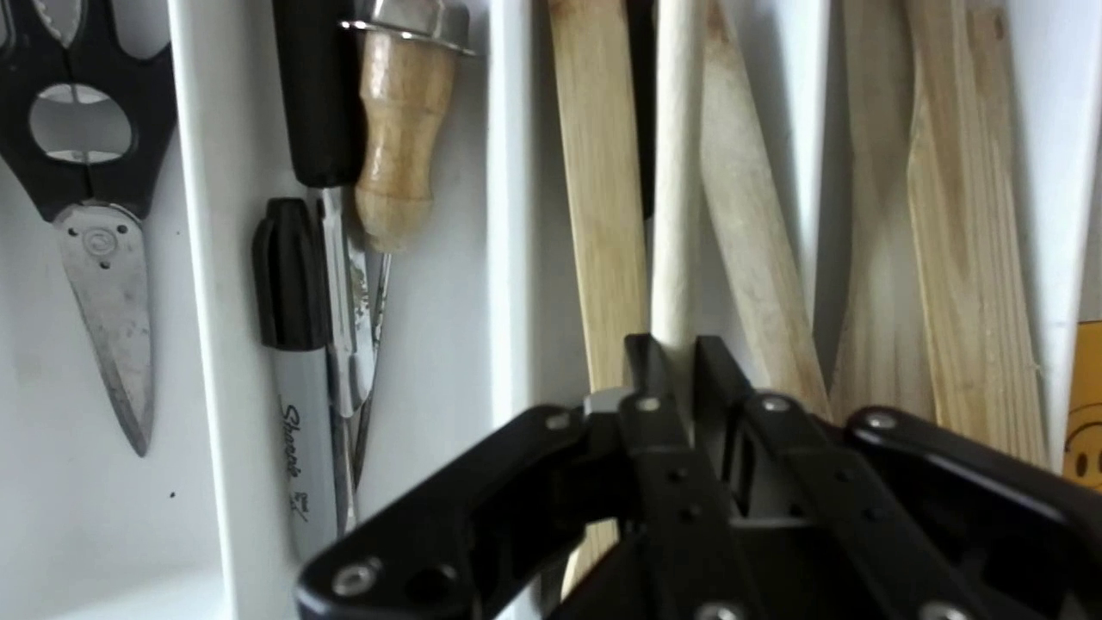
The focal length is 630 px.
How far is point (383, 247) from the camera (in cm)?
21.9
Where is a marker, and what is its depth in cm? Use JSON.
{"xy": [301, 431], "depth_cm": 22.6}
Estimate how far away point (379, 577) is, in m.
0.084
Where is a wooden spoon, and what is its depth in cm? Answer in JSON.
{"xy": [678, 173], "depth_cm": 15.9}
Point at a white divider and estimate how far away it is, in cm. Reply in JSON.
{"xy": [510, 216], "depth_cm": 19.4}
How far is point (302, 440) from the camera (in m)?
0.226
